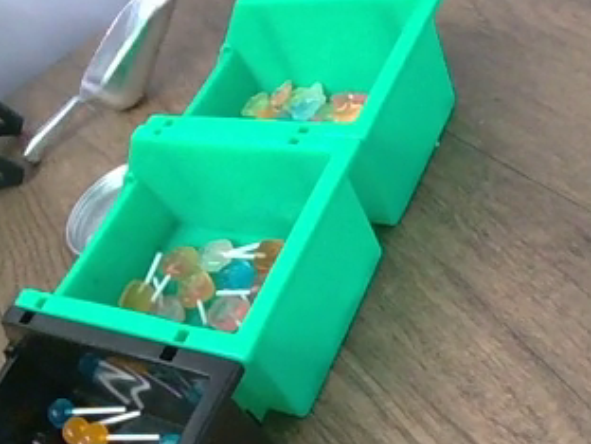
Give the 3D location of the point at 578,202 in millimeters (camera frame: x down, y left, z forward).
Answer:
(-10, -147, 375)

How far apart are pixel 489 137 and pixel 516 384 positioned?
6.43 inches

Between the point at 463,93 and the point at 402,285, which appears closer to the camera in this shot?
the point at 402,285

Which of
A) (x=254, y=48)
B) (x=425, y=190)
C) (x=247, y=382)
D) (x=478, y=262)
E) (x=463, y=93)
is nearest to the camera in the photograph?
(x=247, y=382)

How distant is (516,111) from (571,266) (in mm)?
122

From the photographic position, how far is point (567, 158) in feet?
1.300

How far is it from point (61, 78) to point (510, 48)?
402mm

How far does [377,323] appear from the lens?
14.68 inches

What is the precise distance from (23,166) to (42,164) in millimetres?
19

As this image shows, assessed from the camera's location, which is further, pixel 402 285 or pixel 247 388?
pixel 402 285

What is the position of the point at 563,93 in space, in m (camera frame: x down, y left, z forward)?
(-0.075, -0.158, 0.430)

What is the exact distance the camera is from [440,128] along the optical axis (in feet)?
1.442

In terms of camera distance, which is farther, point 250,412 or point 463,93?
point 463,93

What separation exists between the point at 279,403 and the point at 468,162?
179 mm

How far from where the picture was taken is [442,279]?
1.232 ft

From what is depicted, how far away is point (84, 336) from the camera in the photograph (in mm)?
331

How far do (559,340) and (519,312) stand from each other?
0.082 ft

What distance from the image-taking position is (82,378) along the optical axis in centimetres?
40.0

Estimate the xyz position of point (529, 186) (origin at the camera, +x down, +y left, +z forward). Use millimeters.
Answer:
(-19, -126, 394)

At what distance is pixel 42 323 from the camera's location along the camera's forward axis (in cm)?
34.7

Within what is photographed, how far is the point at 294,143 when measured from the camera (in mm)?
366

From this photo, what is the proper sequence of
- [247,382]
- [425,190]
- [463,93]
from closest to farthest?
[247,382] → [425,190] → [463,93]

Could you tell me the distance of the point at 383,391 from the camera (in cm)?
34.5
